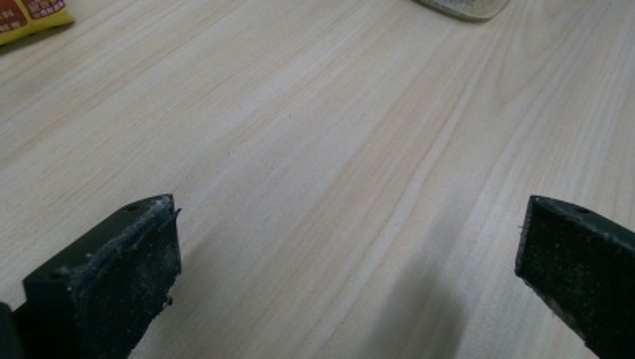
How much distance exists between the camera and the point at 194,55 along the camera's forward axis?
140 mm

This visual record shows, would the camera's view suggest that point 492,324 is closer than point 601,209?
Yes

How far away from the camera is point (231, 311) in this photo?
0.10 m

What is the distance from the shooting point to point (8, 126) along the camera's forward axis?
4.53 inches

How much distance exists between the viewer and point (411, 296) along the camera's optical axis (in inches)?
4.22

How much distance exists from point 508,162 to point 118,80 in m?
0.15

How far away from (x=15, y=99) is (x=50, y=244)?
0.06 metres

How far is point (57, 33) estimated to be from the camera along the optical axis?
0.446 ft

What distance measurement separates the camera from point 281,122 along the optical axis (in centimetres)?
13.1

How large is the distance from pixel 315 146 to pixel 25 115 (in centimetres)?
9.9

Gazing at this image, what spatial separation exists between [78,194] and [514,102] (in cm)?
17.1

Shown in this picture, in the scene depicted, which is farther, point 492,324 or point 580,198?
point 580,198

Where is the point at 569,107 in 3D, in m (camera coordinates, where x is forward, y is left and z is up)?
(0.157, -0.113, 0.032)

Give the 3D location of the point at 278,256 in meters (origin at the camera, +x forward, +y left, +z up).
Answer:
(0.108, 0.012, -0.024)

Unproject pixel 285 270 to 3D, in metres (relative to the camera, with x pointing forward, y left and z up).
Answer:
(0.106, 0.010, -0.028)

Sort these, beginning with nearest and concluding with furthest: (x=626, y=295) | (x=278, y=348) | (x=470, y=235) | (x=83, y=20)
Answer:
(x=626, y=295), (x=278, y=348), (x=470, y=235), (x=83, y=20)

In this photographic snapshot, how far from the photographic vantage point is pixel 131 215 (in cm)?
7.4

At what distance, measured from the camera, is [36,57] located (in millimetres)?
129

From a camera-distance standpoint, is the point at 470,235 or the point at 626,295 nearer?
the point at 626,295

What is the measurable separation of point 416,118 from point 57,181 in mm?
128

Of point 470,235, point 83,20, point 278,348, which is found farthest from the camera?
point 83,20

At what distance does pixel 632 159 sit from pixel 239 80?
0.17 meters

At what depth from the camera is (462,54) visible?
0.16 meters
